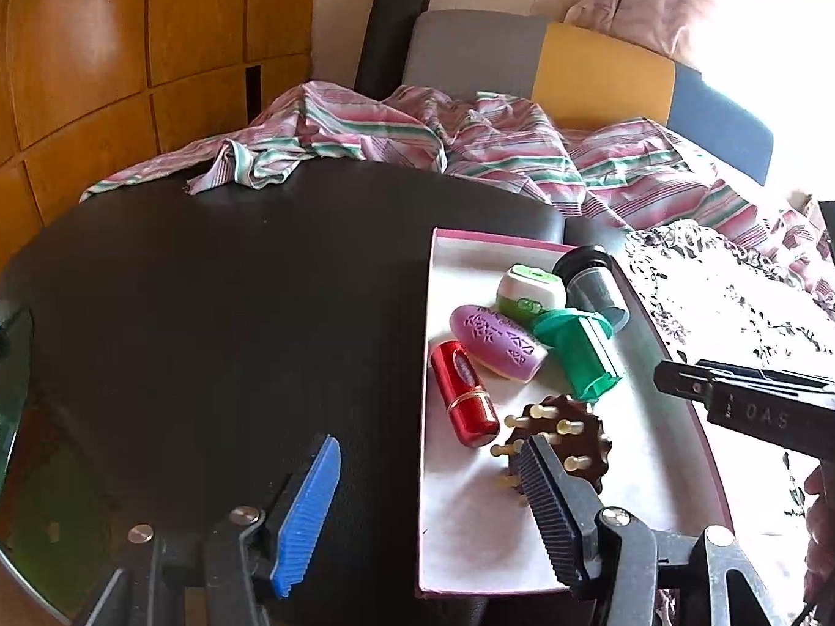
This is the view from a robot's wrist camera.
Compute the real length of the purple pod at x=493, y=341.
72 millimetres
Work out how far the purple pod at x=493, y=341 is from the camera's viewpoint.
248 millimetres
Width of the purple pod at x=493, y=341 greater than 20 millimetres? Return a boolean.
true
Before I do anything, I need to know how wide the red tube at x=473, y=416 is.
25 millimetres
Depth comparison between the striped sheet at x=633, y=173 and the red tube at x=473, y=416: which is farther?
the striped sheet
